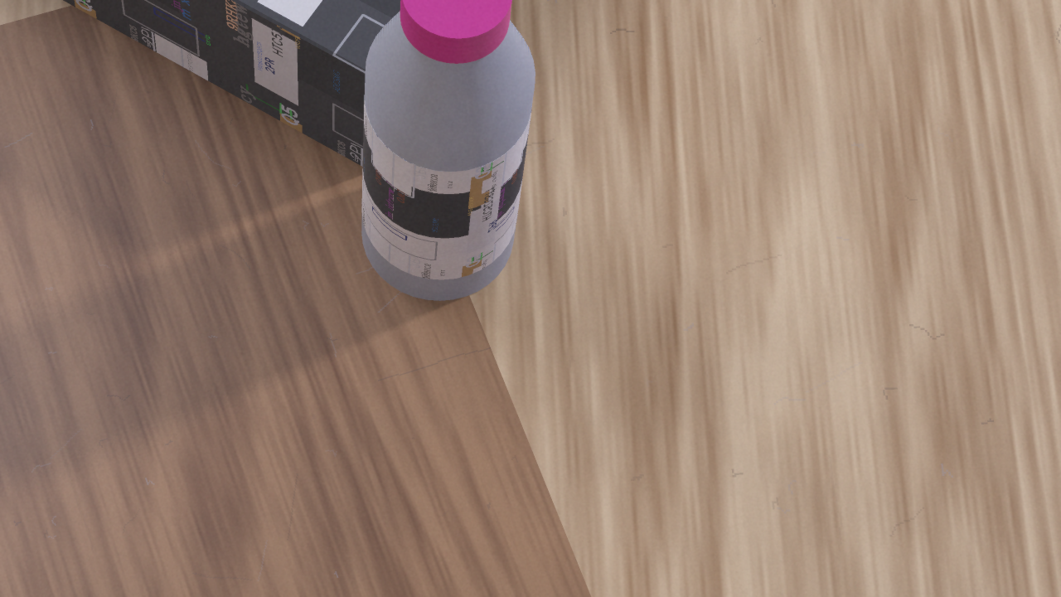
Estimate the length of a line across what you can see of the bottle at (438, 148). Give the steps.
Physical size ≈ 4.7 cm
Endpoints: (363, 147), (525, 151)
Apparent size = √((525 − 363)² + (151 − 147)²) = 162 px
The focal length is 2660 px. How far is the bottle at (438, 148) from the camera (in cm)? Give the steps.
Distance from the camera = focal length × physical size / apparent size = 2660 × 4.7 / 162 = 77.2 cm
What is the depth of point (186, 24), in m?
0.833
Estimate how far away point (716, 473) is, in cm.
81.1
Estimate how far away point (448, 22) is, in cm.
70.9
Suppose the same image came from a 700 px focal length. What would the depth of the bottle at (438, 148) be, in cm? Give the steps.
Distance from the camera = focal length × physical size / apparent size = 700 × 4.7 / 162 = 20.3 cm
